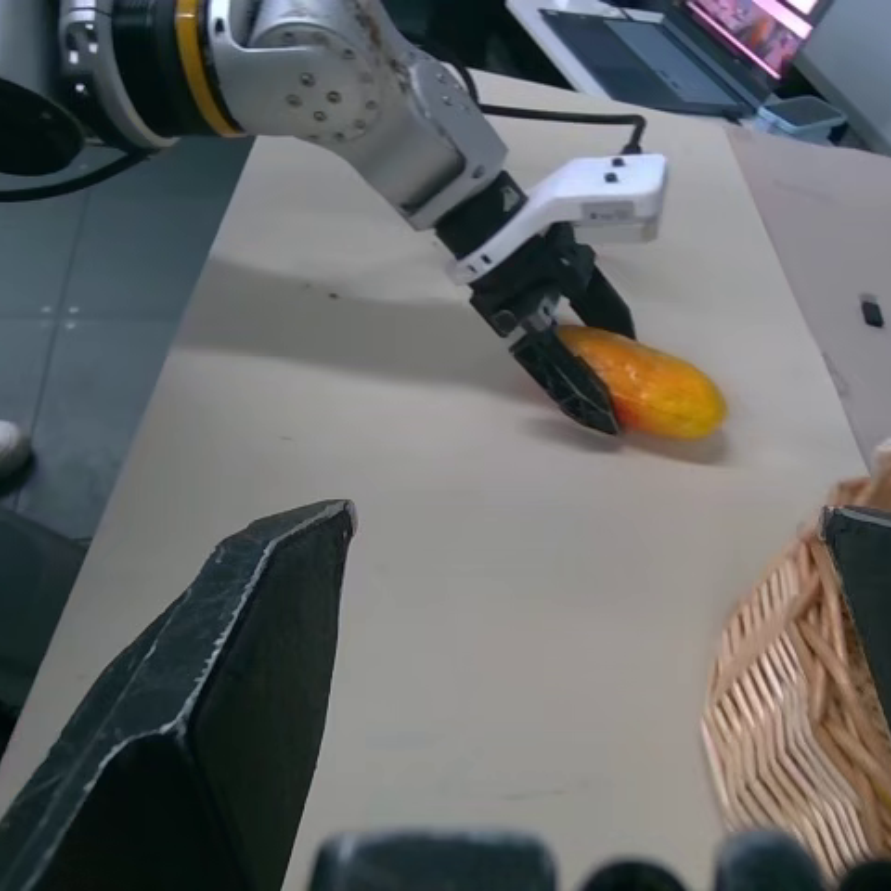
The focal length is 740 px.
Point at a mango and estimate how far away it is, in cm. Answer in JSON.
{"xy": [665, 398], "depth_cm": 38.6}
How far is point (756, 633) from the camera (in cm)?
28.1
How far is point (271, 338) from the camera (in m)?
0.384
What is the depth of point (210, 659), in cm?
6.2
